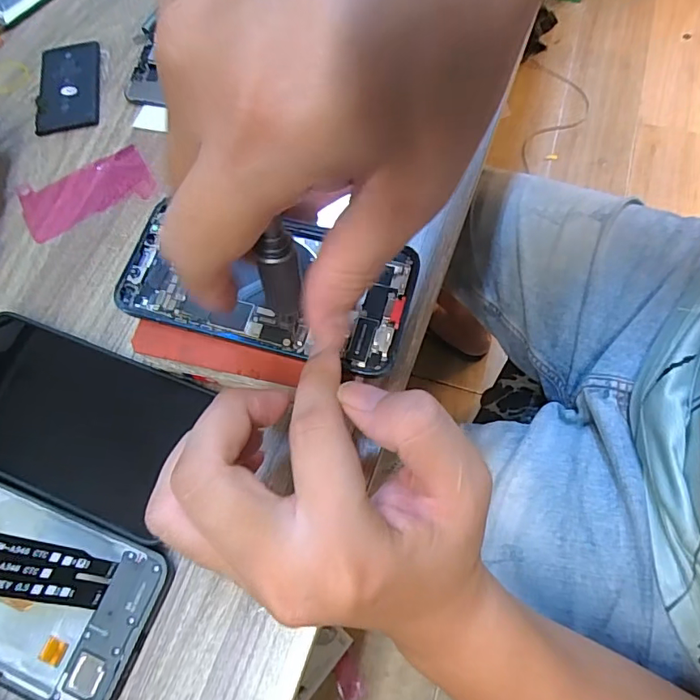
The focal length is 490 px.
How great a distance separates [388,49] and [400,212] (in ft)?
0.152

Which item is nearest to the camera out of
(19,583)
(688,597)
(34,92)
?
(19,583)

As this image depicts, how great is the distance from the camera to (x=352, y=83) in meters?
0.103

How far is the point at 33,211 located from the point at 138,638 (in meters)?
0.274

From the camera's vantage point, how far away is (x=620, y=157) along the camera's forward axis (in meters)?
1.199

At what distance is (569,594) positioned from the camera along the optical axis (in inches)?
13.32

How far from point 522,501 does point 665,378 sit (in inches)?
5.42

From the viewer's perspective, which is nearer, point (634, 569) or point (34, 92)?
point (634, 569)

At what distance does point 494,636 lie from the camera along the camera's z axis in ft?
0.676

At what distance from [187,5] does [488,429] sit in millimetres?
407

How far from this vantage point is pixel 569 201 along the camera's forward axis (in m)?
0.475

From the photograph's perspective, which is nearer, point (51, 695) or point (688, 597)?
point (51, 695)

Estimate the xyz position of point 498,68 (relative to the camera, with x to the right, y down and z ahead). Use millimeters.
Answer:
(37, -70, 121)

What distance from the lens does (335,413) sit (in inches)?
7.03

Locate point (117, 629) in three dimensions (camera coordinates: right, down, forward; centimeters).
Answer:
(-10.8, 13.0, 22.7)

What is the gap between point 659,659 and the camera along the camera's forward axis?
32.7cm

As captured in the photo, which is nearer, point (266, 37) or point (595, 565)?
point (266, 37)

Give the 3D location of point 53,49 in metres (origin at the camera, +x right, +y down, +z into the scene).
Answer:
(-0.231, -0.233, 0.379)

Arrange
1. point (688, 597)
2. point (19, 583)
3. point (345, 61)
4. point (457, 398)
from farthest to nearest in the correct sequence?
point (457, 398) → point (688, 597) → point (19, 583) → point (345, 61)

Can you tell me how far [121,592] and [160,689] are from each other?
47 mm

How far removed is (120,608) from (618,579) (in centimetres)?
31.0

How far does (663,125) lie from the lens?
1210 mm

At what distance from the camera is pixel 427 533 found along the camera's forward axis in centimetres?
17.2
